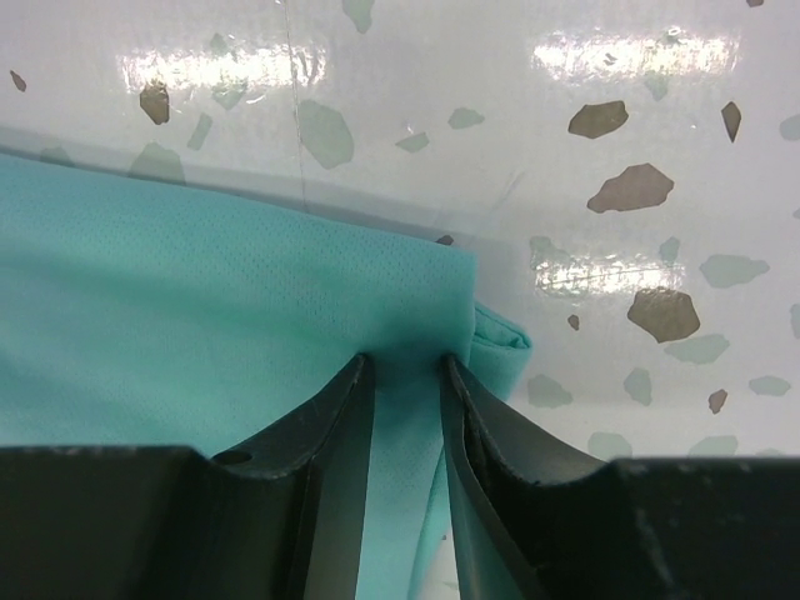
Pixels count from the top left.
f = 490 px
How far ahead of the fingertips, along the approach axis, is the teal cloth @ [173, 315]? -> 1.1 centimetres
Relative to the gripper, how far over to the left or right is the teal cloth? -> left by 7.0 centimetres
